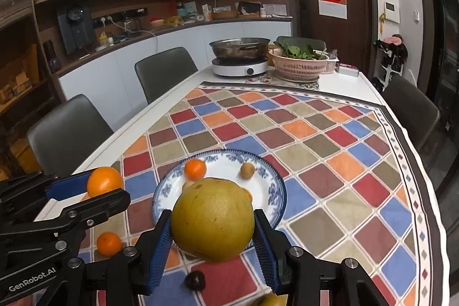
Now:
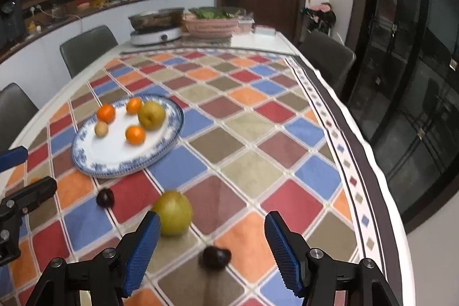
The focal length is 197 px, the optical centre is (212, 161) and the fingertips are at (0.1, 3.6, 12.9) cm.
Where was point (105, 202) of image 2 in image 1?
[195, 287]
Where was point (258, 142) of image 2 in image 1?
[356, 231]
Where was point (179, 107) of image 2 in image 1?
[280, 176]
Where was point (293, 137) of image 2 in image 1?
[386, 224]
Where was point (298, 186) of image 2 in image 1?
[382, 284]
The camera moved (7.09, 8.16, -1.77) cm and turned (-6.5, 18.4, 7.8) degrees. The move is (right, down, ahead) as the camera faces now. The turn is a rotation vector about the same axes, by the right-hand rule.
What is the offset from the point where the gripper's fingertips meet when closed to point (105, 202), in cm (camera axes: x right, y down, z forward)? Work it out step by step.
Match in image 1: (195, 287)
Lens distortion: too large to triangulate
Depth by eye ≈ 21.9 cm
Right of the camera ≈ -13.5 cm
Down from the camera ≈ 5.2 cm
From the fingertips = (right, down, depth) - fingertips = (-13.5, 5.2, 21.9) - (0.1, 3.6, 12.9) = (-13.6, 1.6, 9.0) cm
If I closed now, would that point be between the fingertips? no
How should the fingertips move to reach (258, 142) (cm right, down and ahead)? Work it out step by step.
Match in image 1: (356, 231)
Lens distortion: too large to triangulate
Depth by eye ≈ 30.9 cm
Right of the camera ≈ 7.4 cm
Down from the camera ≈ -3.0 cm
From the fingertips = (right, down, depth) - fingertips = (7.4, -3.0, 30.9) - (0.1, 3.6, 12.9) = (7.3, -6.6, 18.0) cm
If I closed now, would that point be between the fingertips? no
